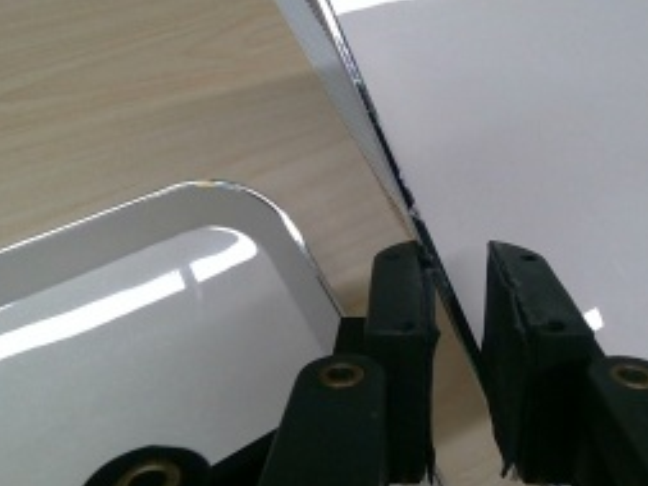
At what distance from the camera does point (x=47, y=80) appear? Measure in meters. It's 0.239 meters away.
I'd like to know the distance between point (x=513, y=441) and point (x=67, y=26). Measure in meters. My estimate is 0.251 meters.
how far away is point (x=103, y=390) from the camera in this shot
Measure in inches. 7.2 inches, roughly.
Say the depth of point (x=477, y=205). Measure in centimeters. Roughly 11.6 centimeters.
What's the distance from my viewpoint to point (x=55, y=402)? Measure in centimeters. I'd say 18.1 centimeters.
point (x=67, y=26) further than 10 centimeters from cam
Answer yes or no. yes
